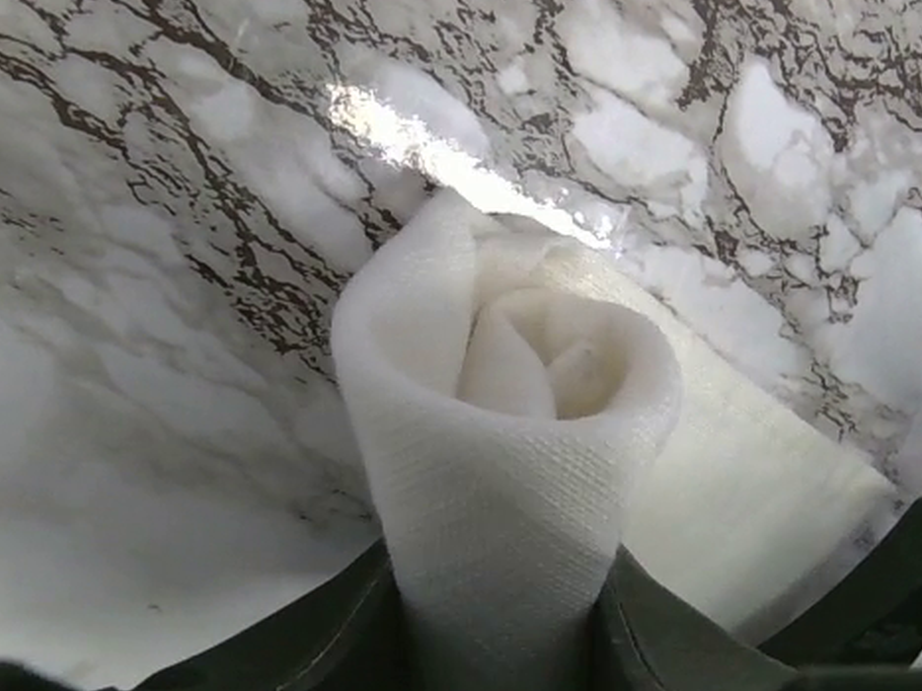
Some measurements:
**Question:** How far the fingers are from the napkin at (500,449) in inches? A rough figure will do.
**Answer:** ~2 in.

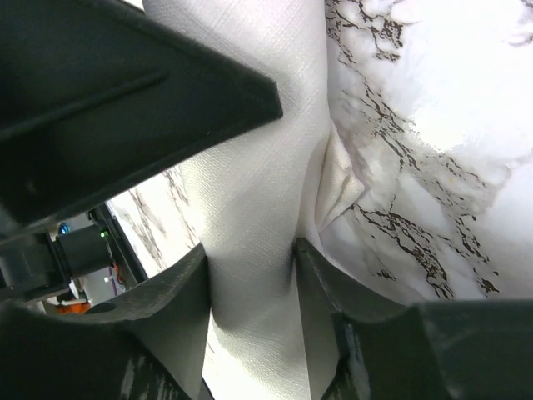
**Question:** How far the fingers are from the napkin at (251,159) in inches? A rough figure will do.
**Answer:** ~2 in.

